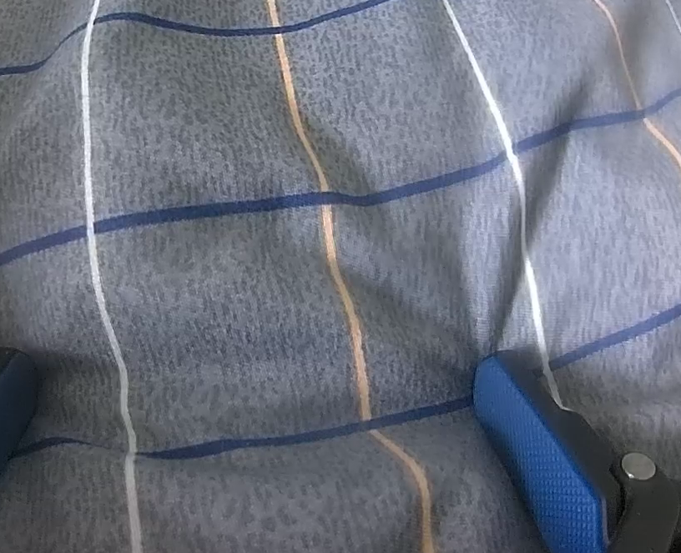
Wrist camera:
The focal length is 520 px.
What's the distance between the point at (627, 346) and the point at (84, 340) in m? 0.119 m.
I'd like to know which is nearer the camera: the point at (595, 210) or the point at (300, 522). The point at (300, 522).
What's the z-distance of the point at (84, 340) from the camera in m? 0.096 m.
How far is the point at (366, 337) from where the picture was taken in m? 0.105 m.
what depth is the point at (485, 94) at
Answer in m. 0.124 m.
